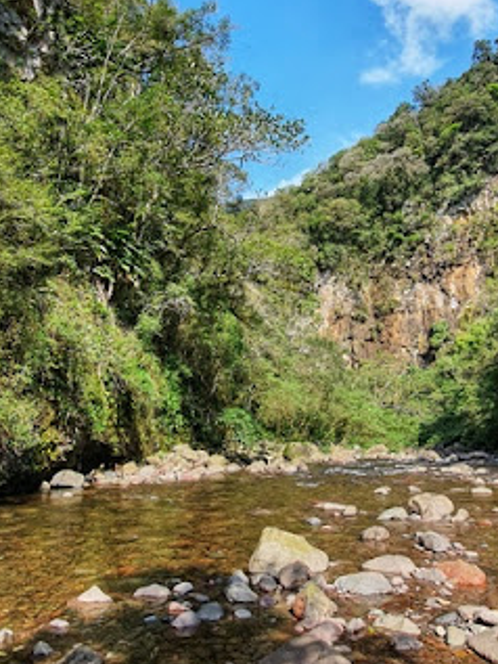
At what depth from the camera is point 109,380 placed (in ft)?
35.9

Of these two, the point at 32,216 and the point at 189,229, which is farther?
the point at 189,229

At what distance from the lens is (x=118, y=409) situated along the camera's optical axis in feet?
38.6

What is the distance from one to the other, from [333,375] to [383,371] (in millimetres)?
25436

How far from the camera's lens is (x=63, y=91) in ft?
41.4

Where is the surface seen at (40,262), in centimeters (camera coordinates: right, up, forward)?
(-333, 117, 873)

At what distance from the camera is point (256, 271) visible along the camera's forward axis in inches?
597

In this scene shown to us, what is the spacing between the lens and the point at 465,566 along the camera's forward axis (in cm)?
571

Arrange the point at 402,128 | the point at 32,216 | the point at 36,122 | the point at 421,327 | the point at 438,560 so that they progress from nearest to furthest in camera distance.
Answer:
the point at 438,560, the point at 32,216, the point at 36,122, the point at 421,327, the point at 402,128

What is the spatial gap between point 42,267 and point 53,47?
336 inches

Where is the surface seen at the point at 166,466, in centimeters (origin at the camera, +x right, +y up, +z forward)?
(-182, -282, 1248)

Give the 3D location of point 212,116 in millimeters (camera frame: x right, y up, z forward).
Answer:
(-970, 5764, 13961)

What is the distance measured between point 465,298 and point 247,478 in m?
42.0

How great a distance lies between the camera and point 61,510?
8.39m

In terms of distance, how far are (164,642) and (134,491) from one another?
605 centimetres

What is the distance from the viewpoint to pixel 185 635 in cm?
436

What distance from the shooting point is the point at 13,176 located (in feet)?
29.1

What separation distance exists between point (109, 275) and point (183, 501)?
538cm

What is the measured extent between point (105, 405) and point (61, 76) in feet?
29.6

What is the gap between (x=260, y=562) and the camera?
5701mm

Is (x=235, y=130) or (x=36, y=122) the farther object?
(x=235, y=130)

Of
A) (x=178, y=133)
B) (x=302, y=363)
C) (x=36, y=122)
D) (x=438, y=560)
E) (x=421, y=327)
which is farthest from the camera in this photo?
(x=421, y=327)

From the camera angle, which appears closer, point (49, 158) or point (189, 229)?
point (49, 158)
